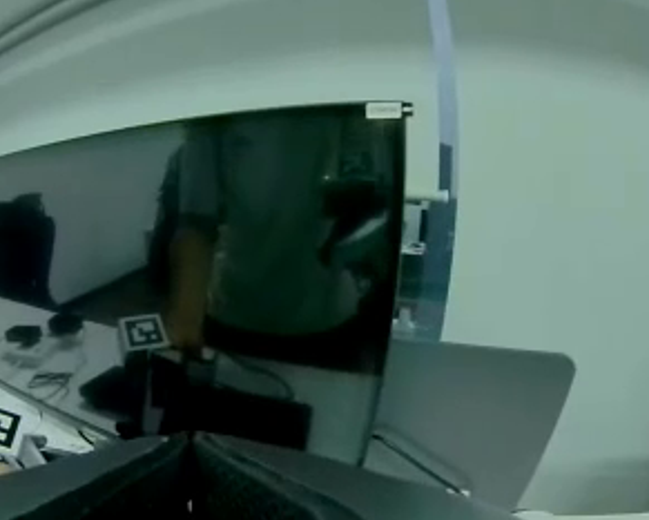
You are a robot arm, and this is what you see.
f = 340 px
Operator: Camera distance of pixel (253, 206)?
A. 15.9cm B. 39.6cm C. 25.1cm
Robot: C. 25.1cm
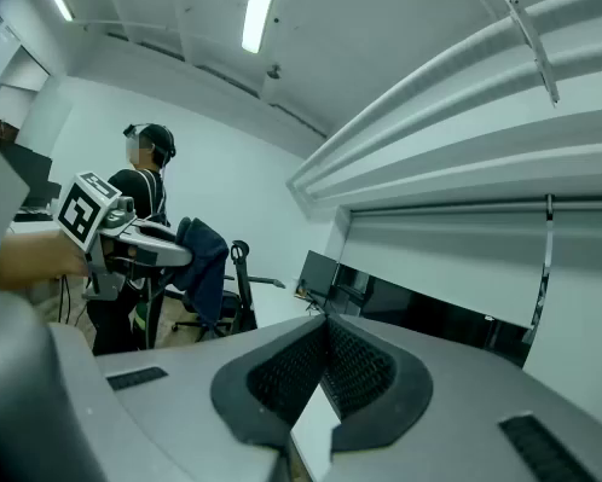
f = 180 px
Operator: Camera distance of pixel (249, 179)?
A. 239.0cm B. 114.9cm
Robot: A. 239.0cm
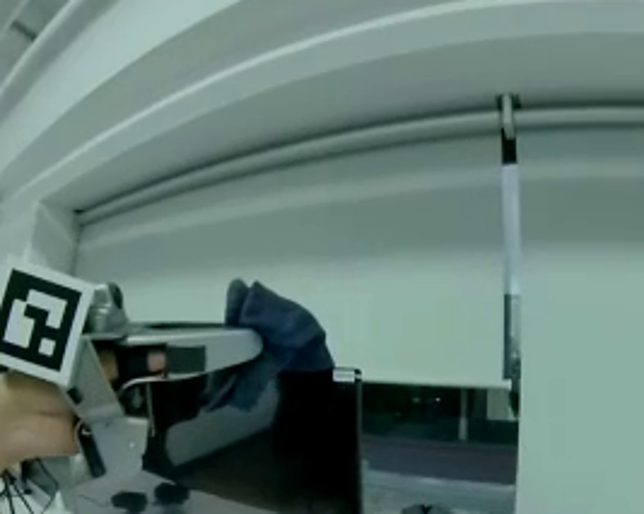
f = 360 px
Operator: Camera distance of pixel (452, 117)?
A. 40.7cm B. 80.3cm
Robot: B. 80.3cm
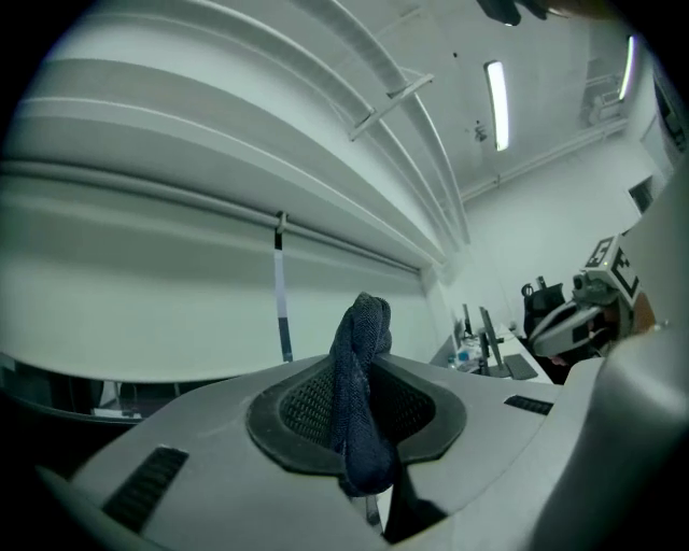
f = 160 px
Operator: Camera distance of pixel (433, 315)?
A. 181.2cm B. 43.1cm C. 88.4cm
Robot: A. 181.2cm
